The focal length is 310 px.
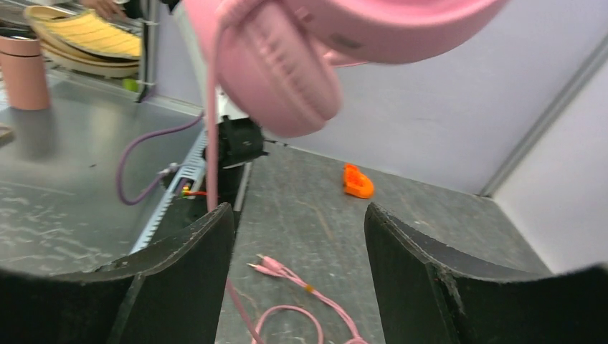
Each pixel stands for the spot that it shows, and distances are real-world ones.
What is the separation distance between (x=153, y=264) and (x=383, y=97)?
2.605 ft

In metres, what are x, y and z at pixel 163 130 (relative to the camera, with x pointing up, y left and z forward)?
(0.094, 0.303, 0.674)

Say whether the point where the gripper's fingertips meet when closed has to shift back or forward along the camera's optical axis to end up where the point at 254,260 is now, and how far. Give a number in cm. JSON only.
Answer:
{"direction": "forward", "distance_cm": 32.4}

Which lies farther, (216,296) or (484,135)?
(484,135)

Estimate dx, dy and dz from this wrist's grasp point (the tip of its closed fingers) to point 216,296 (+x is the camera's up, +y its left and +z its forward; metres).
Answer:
(-0.029, 0.030, -0.034)

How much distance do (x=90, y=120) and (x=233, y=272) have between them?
0.454m

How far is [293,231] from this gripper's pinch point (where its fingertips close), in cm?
41.1

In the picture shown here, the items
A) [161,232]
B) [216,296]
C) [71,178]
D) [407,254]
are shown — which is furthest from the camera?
[71,178]

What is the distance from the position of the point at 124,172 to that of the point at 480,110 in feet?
2.779

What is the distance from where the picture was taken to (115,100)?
71.3 cm

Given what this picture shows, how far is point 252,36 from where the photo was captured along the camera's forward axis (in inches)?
4.60

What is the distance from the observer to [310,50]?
12.2 cm

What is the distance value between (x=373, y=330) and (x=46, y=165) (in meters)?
0.568

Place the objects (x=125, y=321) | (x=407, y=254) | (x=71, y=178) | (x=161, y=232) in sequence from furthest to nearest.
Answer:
(x=71, y=178), (x=161, y=232), (x=407, y=254), (x=125, y=321)

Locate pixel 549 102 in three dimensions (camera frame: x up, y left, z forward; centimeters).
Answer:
(18.4, -64.7, 80.3)

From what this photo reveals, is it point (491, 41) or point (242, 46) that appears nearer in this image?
point (242, 46)

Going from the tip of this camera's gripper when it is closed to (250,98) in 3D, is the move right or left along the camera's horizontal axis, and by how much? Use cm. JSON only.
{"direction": "left", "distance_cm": 2.1}

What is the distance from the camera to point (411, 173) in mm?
932

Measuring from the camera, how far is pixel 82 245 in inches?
15.92

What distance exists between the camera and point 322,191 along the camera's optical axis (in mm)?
676

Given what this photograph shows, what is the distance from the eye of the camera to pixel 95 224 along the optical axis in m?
0.435

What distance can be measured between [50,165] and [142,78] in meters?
0.327

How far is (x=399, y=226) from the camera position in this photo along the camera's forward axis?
0.108m

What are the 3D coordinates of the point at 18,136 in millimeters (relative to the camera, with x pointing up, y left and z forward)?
(63, 489, 528)

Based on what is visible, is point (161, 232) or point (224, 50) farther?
point (161, 232)

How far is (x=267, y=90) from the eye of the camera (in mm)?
127
